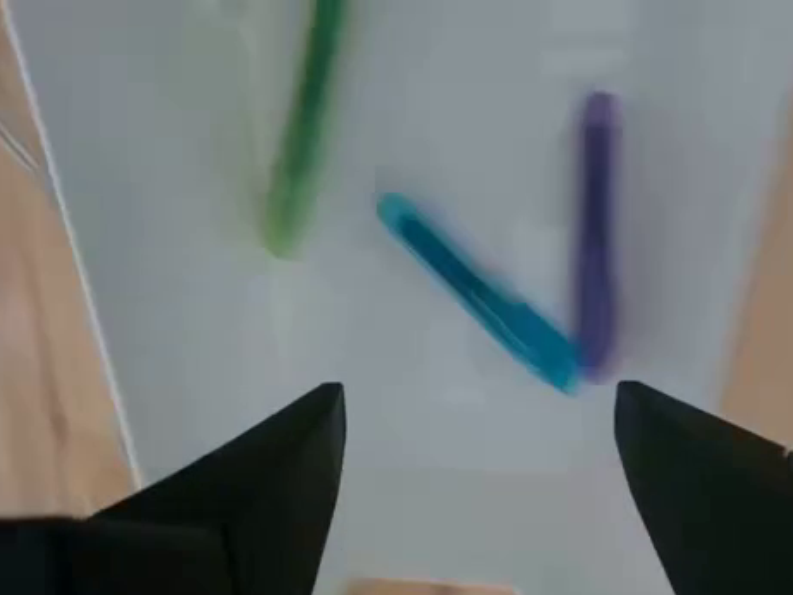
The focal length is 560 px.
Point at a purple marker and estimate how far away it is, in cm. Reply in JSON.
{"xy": [599, 138], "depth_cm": 15.9}
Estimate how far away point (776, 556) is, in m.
0.06
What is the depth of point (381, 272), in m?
0.18
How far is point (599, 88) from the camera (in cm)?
15.4
